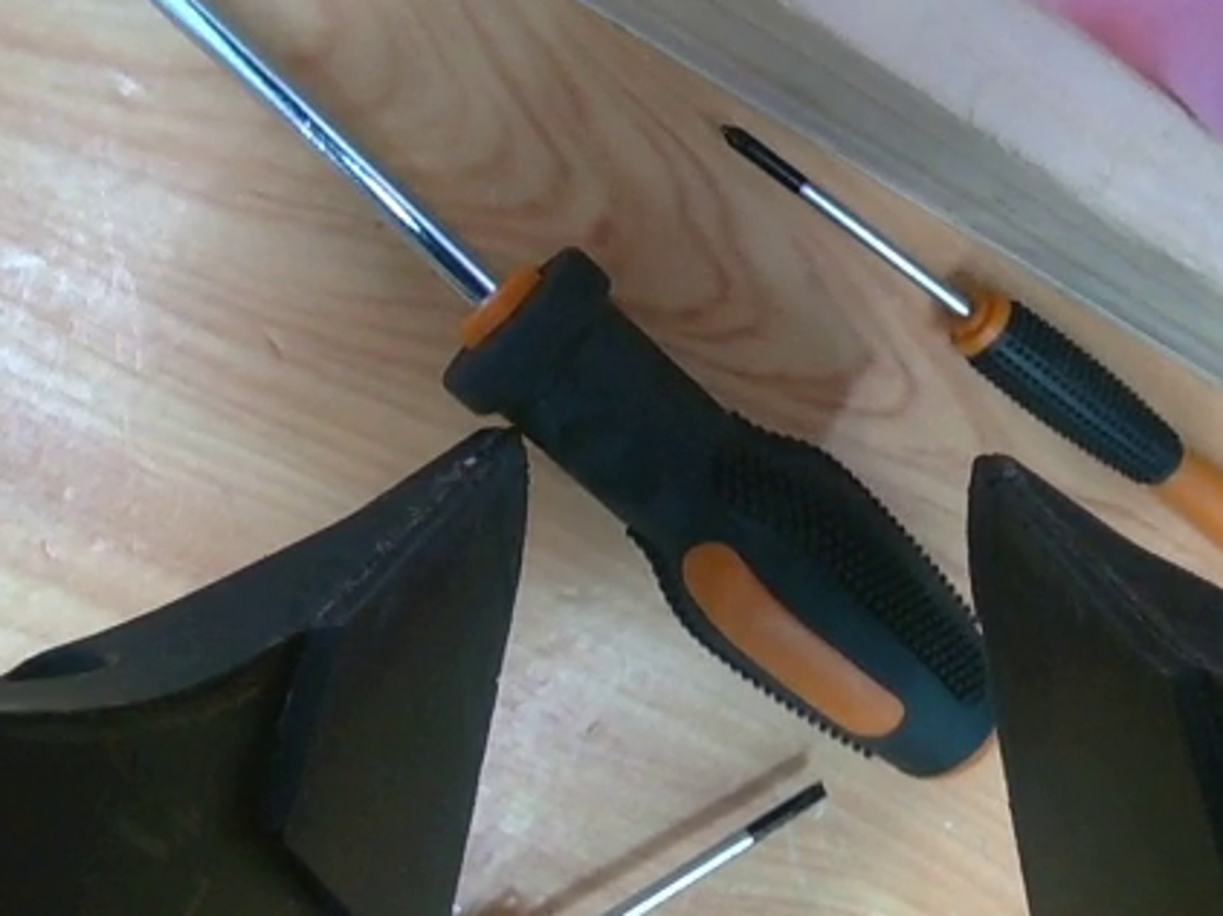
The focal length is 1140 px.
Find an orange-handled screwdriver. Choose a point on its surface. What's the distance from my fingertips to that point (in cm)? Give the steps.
Where the fingertips would meet: pixel (742, 473), depth: about 14.9 cm
Orange-handled screwdriver: pixel (1009, 343), depth: about 17.3 cm
Forward = object depth - fingertip depth = 17.3 - 14.9 = 2.4 cm
Right of the fingertips: about 4.1 cm
Down from the fingertips: about -1.7 cm
Total distance = sqrt(forward^2 + right^2 + down^2) = sqrt(2.4^2 + 4.1^2 + (-1.7)^2) = 5.0 cm
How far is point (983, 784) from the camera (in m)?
0.198
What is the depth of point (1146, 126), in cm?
12.6
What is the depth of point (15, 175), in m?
0.136
